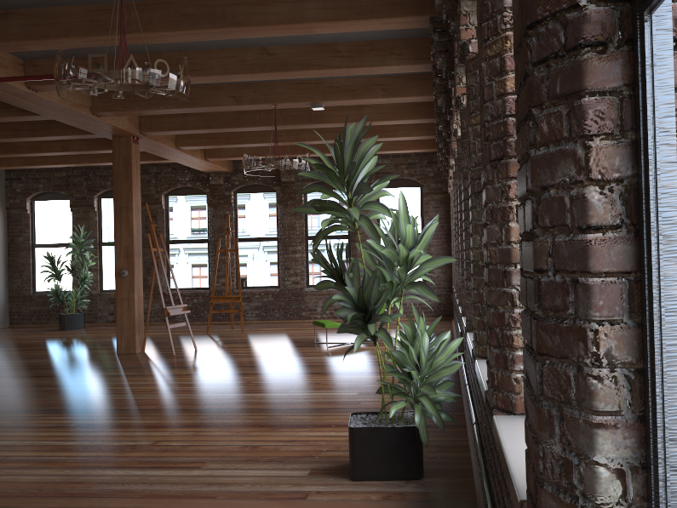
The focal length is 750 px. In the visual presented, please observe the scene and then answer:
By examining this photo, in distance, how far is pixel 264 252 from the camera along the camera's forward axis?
15.6 meters

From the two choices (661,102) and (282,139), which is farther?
(282,139)

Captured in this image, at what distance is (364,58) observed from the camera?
7329mm

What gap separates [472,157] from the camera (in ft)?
14.1

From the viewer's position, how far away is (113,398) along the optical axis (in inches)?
284

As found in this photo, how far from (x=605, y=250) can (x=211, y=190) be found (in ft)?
47.8

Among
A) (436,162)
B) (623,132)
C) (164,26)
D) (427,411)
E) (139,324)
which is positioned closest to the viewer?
(623,132)

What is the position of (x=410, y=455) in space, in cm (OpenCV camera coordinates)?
(41, 114, 428)

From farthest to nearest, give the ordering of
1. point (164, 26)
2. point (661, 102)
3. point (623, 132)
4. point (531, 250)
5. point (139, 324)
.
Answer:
point (139, 324)
point (164, 26)
point (531, 250)
point (623, 132)
point (661, 102)

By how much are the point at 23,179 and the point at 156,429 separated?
39.0 feet

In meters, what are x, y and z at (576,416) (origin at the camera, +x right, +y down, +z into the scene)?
(0.42, 0.28, 1.31)

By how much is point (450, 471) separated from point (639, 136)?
353 cm

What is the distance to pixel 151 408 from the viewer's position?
6.65m

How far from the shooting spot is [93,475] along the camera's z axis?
182 inches

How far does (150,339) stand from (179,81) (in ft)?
28.5

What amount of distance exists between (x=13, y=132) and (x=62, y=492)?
315 inches

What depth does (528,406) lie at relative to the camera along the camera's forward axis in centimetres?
156

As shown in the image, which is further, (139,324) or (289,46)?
(139,324)

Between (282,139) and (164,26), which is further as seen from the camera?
(282,139)

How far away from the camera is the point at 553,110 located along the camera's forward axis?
1341 mm

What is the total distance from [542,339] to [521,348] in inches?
54.1

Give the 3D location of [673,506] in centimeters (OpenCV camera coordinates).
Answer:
(51, 39, 115)

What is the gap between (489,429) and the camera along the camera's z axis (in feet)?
10.1
